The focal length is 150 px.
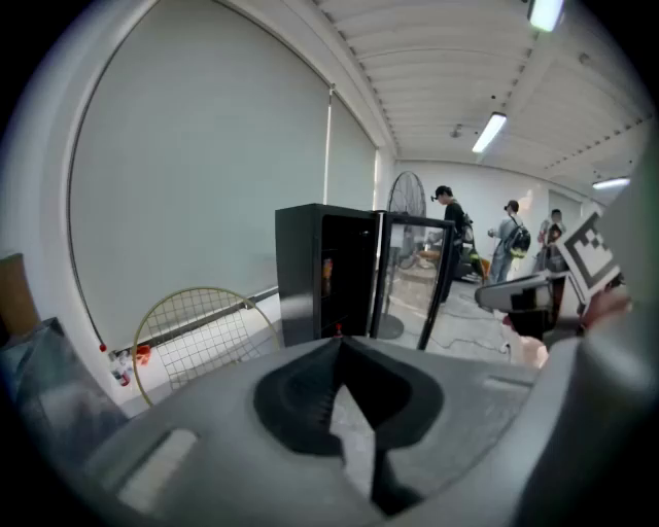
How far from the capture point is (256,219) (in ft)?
3.152

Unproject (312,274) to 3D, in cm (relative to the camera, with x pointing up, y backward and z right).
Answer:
(-4.9, -54.7, -8.3)

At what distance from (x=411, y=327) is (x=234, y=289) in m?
1.195

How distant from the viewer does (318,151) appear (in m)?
1.318

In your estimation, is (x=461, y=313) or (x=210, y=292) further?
(x=461, y=313)

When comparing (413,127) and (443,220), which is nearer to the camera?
(443,220)

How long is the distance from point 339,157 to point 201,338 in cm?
206.0

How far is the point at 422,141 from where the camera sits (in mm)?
2532

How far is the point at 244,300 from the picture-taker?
646 millimetres

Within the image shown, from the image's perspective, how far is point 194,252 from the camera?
2.150 ft

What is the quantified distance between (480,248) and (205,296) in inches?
179.34

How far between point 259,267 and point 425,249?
3.518 ft

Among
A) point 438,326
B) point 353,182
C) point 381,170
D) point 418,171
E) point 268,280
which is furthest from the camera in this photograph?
point 418,171

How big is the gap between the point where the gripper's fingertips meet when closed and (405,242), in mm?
738

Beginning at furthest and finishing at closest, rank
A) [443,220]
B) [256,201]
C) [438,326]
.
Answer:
[438,326] → [256,201] → [443,220]

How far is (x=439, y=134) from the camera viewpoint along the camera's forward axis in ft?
6.923

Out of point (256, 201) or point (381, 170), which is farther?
point (381, 170)

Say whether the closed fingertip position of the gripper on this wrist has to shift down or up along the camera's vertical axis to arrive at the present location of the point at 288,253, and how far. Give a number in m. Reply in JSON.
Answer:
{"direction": "up", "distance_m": 0.084}

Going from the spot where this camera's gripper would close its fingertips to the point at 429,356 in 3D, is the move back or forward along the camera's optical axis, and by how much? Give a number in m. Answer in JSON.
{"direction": "back", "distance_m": 0.043}

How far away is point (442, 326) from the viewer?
1469 millimetres

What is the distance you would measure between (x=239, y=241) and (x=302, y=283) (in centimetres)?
58.3

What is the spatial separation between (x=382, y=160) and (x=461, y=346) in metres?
3.294

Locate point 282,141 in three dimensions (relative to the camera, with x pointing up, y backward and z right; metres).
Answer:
(0.890, -0.958, -0.397)

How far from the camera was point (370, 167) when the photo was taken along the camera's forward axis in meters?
2.492

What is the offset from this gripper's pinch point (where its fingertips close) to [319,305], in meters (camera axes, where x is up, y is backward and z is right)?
(-0.121, -0.479, -0.071)

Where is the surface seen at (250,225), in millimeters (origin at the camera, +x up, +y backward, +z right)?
(228, -931, -559)

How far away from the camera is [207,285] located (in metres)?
0.746
